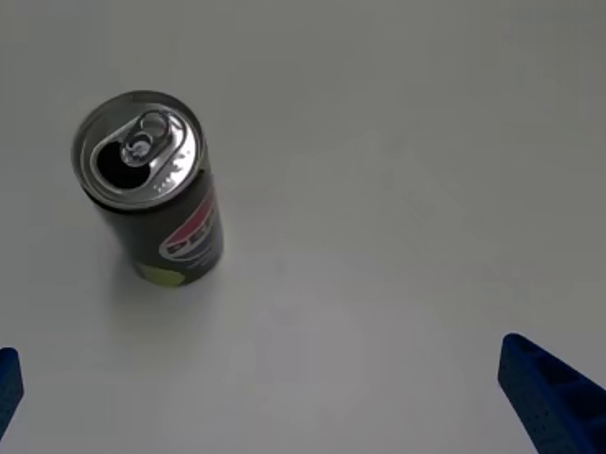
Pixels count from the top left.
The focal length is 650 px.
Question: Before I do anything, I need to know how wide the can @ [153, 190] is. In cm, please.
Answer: 4.4cm

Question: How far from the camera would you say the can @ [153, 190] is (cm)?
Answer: It's 24.0cm away.

